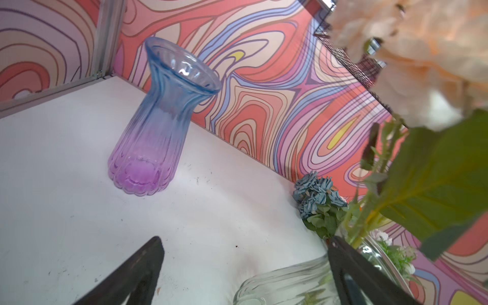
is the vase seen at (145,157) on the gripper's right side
no
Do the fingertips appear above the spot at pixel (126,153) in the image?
no
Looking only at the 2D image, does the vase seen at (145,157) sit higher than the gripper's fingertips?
yes
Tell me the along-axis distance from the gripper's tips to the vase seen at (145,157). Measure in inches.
about 6.2in
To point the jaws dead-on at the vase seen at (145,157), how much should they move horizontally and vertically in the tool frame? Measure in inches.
5.8in to the left; 1.3in down
